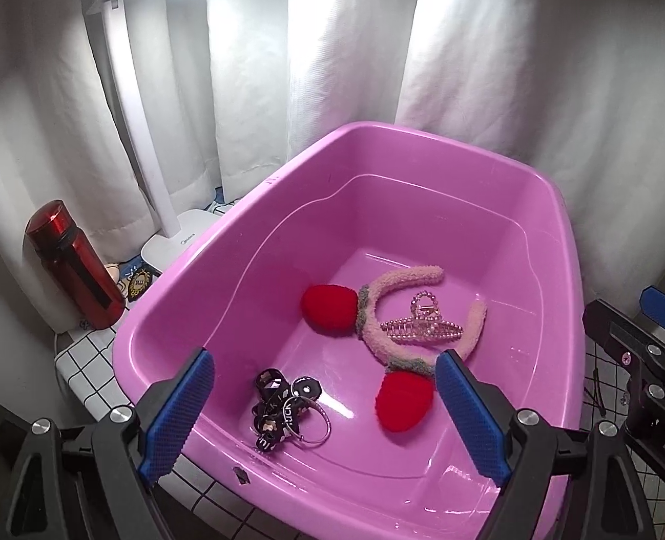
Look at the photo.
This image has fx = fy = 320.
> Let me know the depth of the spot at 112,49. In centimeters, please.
22.8cm
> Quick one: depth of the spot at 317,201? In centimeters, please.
31.4cm
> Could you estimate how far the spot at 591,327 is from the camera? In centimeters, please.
10.8cm
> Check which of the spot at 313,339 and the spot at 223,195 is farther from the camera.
the spot at 223,195
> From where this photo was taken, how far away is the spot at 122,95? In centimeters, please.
27.5cm
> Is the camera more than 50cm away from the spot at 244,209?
no
